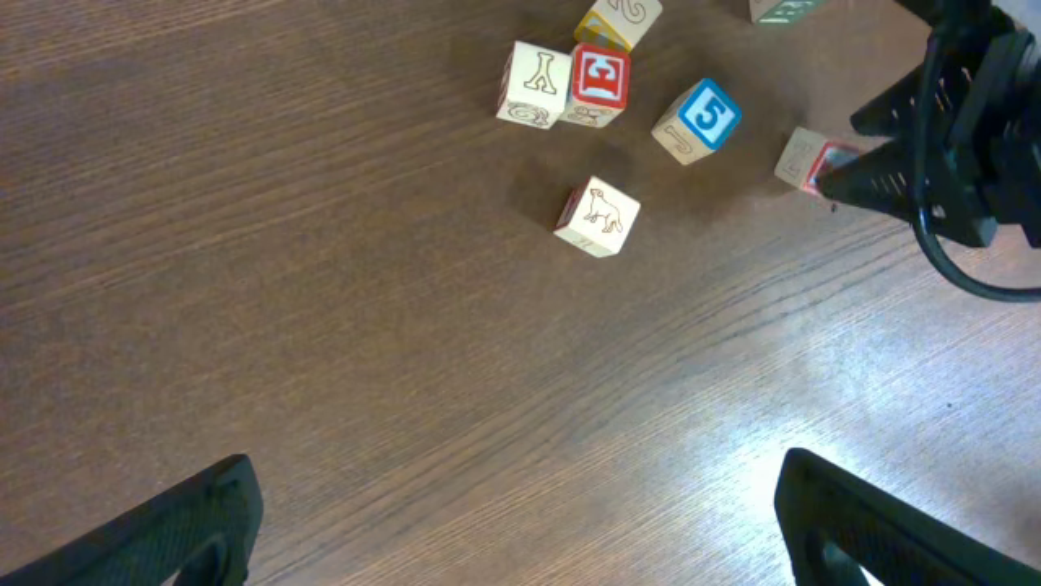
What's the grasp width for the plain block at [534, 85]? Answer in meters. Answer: 0.033 m
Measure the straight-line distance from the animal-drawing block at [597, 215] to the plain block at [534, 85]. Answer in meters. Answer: 0.072 m
